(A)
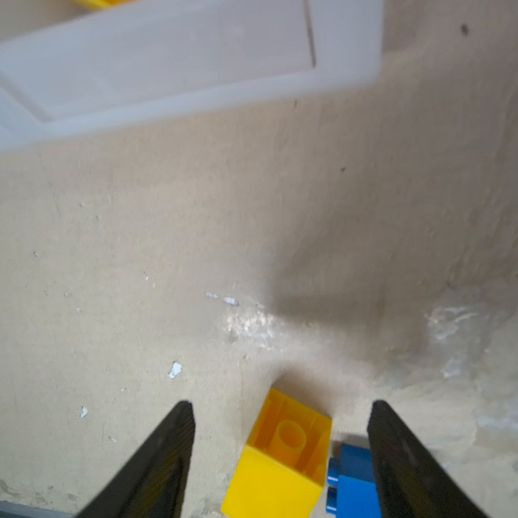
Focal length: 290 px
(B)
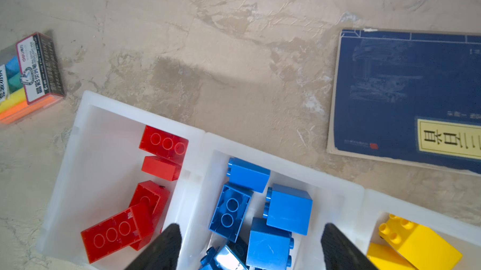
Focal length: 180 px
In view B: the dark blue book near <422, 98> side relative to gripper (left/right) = Right.
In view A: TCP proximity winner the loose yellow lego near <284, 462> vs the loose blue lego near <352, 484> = The loose yellow lego.
